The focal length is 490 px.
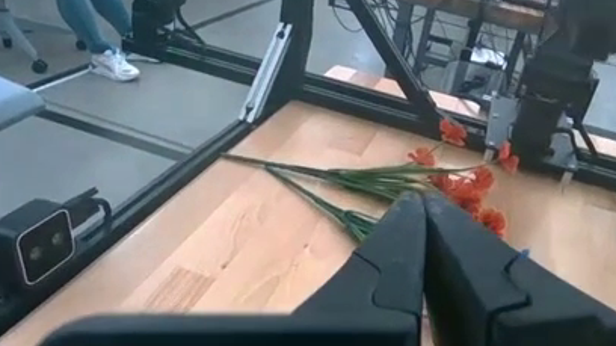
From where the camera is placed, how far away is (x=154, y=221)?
46.2 cm

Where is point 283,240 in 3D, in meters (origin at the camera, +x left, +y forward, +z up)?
(0.021, 0.456, -0.061)

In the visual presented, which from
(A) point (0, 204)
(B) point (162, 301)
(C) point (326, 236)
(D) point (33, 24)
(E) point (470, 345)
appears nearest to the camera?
(E) point (470, 345)

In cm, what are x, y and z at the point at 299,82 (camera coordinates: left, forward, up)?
(1.1, 72.3, 13.4)

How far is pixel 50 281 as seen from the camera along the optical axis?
382 millimetres

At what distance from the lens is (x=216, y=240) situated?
44.8cm

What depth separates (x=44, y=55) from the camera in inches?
110.17

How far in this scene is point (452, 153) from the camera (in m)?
0.640

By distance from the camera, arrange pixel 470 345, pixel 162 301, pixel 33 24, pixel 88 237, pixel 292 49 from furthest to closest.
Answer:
pixel 33 24, pixel 292 49, pixel 88 237, pixel 162 301, pixel 470 345

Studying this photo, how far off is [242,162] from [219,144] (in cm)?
4.2

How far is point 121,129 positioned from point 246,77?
1.649m

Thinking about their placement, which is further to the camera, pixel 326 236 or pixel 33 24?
pixel 33 24

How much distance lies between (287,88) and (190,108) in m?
1.829

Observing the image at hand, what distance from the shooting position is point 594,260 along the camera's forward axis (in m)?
0.477

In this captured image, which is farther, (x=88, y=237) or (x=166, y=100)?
(x=166, y=100)

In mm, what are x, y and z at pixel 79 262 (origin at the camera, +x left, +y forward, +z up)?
(172, 404, -67)

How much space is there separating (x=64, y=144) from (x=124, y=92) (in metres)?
0.521

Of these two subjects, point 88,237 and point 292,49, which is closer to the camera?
point 88,237

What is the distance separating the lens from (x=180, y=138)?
2.182 meters

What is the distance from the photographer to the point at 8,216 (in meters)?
0.358

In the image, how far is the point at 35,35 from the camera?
9.927 feet

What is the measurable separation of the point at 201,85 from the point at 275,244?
2368mm

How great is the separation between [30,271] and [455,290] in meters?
0.360
